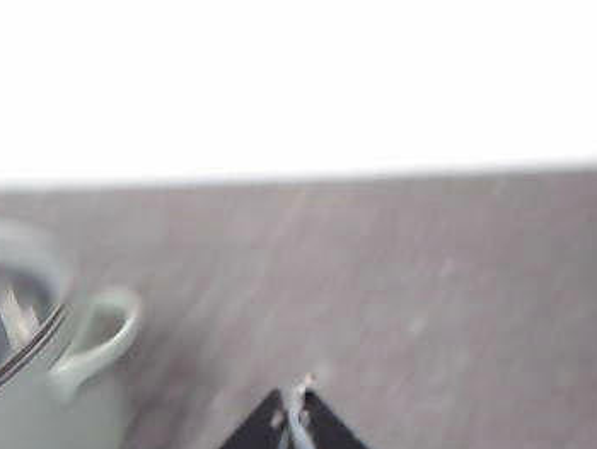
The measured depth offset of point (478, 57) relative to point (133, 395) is 18.4 centimetres.
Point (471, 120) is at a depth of 77.9 centimetres.
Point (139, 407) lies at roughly 55.0 centimetres from the camera.
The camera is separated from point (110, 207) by 86.1 centimetres.
